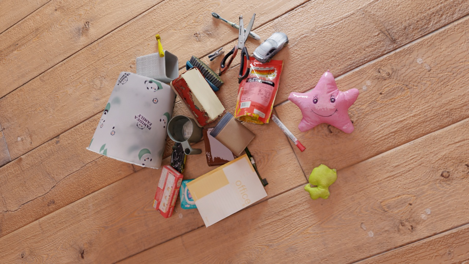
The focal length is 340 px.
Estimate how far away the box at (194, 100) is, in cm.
101.6
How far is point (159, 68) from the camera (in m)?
1.06
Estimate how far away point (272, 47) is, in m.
1.00
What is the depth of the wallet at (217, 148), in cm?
105.3
